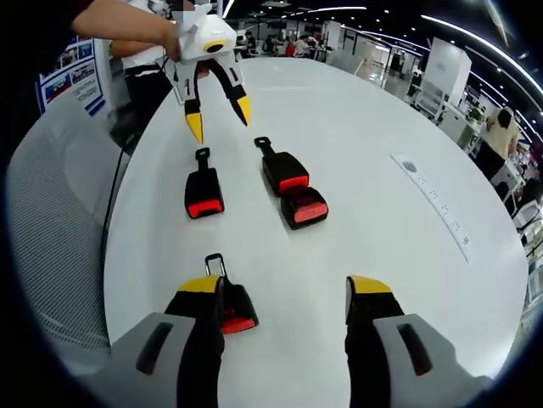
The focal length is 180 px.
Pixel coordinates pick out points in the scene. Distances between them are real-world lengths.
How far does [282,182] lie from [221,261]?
4.99 inches

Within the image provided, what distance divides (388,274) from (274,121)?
39.9cm

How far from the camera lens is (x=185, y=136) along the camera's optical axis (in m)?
0.37

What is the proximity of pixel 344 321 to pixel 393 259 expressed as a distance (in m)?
0.11

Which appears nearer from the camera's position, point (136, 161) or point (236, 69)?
point (236, 69)

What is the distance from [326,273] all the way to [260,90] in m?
0.64

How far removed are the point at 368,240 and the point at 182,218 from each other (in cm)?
26.3

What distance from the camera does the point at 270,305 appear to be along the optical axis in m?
0.17

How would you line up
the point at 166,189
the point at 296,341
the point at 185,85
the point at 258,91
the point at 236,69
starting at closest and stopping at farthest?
the point at 296,341 → the point at 185,85 → the point at 236,69 → the point at 166,189 → the point at 258,91

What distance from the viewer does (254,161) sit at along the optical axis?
0.31 m

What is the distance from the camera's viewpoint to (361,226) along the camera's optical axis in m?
0.24

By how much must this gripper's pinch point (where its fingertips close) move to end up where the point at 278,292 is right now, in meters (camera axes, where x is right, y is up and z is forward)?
(-0.001, -0.035, 0.053)

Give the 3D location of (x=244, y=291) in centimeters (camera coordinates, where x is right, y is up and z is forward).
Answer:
(-3.0, -8.6, 15.8)

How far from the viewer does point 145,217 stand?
228 millimetres

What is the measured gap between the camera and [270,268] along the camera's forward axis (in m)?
0.20

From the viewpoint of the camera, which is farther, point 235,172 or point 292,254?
point 235,172

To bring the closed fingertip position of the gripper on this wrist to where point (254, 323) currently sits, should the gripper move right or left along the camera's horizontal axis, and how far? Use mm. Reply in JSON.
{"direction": "left", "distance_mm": 24}

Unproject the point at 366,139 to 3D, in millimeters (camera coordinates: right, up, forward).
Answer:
(223, 158, 388)

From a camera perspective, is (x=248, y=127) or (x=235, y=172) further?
(x=248, y=127)

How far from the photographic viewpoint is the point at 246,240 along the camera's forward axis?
21.7cm

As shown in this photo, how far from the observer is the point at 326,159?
32.6 cm

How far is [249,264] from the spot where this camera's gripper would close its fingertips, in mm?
81

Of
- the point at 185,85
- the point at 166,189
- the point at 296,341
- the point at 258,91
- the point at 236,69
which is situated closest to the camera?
the point at 296,341

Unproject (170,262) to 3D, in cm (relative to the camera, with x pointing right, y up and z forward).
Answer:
(-13.2, -7.4, 19.0)

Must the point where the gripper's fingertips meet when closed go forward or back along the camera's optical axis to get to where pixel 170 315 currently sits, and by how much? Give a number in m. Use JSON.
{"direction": "back", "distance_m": 0.068}

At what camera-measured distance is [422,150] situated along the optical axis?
0.42 metres

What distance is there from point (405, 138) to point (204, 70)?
0.57 meters
